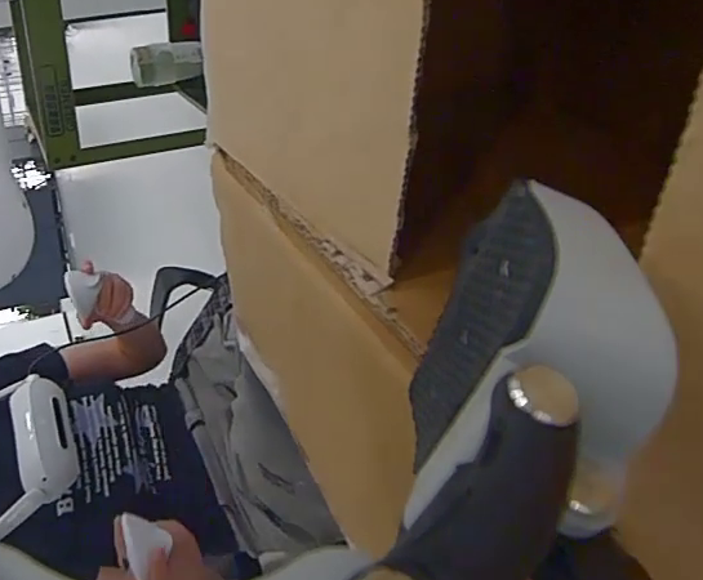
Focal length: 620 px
Between point (x=391, y=27) and point (x=533, y=406), the one lying at greater depth is point (x=391, y=27).
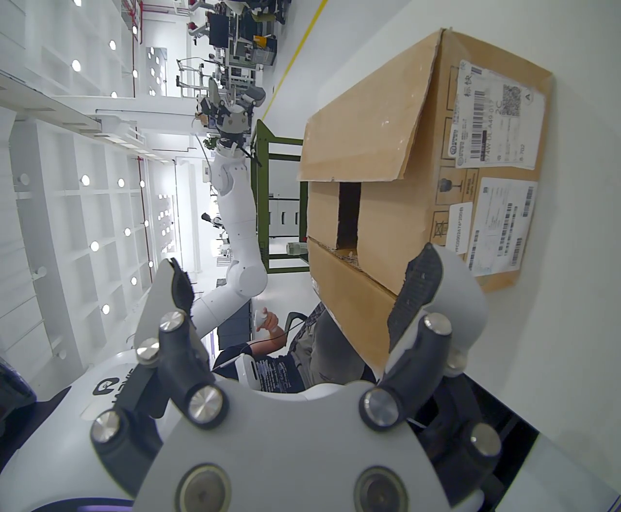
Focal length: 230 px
Between point (x=100, y=69) and point (x=188, y=256), the one lying at greater depth is point (x=188, y=256).
